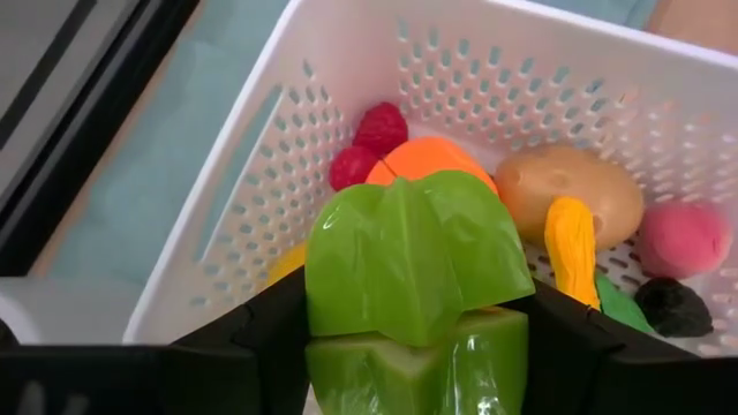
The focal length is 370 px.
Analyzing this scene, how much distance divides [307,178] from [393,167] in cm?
4.0

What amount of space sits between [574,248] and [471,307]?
7.6 centimetres

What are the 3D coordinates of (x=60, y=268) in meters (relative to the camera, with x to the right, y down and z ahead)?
(-0.167, 0.030, 0.198)

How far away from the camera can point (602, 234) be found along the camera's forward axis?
0.457ft

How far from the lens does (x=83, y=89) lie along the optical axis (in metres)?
0.204

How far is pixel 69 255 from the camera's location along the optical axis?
198mm

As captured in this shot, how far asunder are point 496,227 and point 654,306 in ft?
0.398

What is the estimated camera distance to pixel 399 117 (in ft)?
0.583

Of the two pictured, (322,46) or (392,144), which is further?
(392,144)

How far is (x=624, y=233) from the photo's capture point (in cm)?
14.1

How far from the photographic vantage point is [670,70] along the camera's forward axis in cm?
10.2

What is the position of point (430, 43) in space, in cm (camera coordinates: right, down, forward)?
(2.1, -6.0, 13.2)

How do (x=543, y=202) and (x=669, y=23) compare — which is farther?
(x=669, y=23)

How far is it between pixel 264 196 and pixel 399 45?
0.075 meters

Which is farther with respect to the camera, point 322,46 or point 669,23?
point 669,23

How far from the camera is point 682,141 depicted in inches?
4.89

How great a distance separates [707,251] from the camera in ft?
0.466

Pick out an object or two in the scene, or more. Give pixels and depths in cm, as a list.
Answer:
- red raspberry (381,125): 17.5 cm
- tan potato (577,189): 13.9 cm
- green pepper (411,265): 7.2 cm
